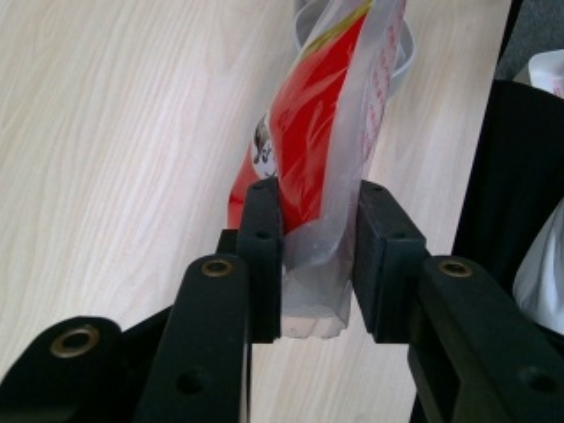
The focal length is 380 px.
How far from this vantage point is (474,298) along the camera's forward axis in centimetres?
6.7

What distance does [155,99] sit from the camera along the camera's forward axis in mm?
363

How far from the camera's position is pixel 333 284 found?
0.10m

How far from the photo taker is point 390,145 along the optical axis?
345 mm

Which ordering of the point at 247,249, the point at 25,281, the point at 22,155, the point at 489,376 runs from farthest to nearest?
the point at 22,155 → the point at 25,281 → the point at 247,249 → the point at 489,376

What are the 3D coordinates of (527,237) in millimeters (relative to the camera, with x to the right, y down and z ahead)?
(256, 27, 391)

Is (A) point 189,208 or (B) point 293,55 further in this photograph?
(B) point 293,55

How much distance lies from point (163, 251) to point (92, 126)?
13.9 centimetres

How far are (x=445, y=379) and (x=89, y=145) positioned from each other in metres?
0.37

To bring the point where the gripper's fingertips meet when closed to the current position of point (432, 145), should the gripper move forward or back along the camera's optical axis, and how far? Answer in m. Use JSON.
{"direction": "forward", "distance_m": 0.232}

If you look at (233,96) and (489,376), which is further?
(233,96)

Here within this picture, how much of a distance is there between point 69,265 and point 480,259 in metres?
0.41

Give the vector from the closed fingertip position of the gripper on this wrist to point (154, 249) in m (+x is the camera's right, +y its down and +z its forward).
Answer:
(-0.123, 0.031, 0.225)

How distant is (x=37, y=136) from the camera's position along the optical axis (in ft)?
1.18

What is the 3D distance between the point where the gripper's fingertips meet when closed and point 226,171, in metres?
0.25

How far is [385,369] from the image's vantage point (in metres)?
0.31

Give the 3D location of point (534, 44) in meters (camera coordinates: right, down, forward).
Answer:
(0.693, -0.457, 1.028)

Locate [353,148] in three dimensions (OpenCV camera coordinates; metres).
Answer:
(0.018, -0.016, 0.099)

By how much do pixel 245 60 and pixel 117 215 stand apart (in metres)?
0.19

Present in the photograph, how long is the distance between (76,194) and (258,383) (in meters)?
0.23

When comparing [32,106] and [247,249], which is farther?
[32,106]

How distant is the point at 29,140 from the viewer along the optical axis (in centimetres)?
36.0

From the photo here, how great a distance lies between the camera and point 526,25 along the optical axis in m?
1.04

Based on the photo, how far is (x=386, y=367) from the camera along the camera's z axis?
0.31 m

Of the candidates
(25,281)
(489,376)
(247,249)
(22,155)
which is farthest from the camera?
(22,155)

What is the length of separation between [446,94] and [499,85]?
0.16 metres

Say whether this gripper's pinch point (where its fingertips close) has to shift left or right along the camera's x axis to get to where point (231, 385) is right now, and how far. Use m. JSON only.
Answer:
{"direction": "left", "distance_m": 0.019}
